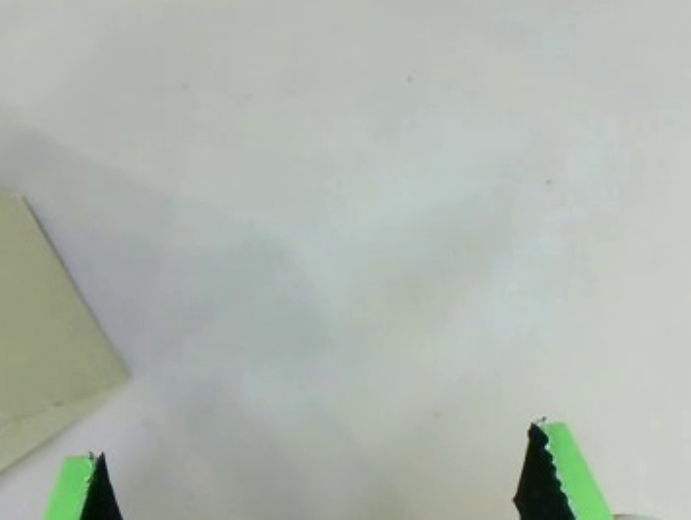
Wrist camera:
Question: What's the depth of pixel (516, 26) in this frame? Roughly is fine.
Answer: Its depth is about 24 cm.

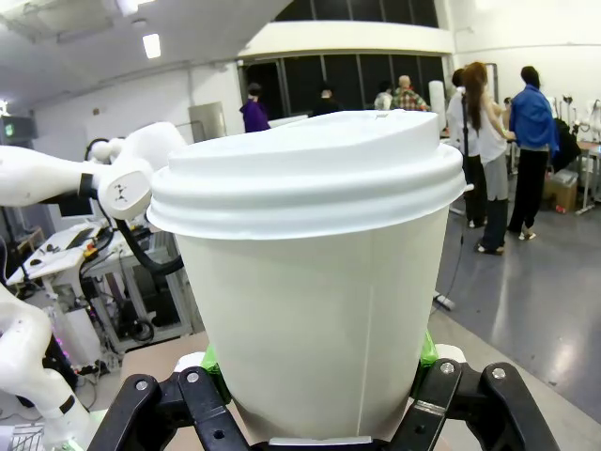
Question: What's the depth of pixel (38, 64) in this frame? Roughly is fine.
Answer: Its depth is about 264 cm.

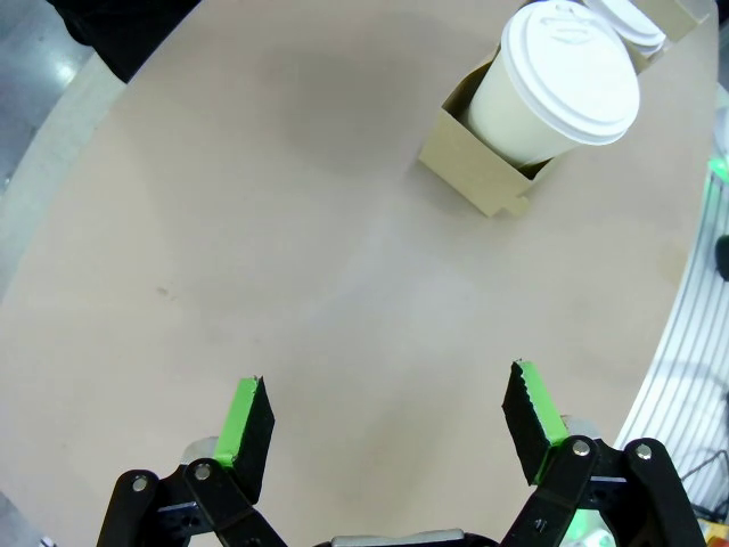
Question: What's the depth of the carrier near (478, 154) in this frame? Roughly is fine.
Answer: Its depth is about 27 cm.

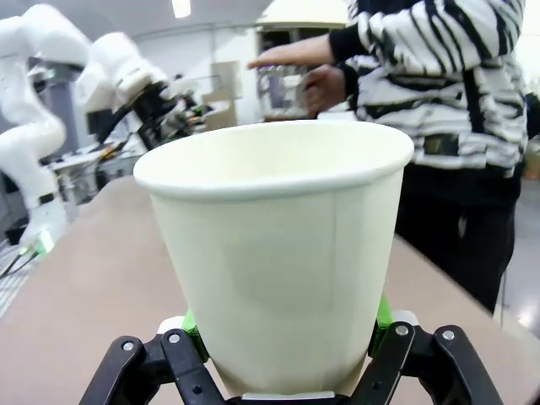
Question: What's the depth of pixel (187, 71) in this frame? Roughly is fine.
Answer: Its depth is about 588 cm.

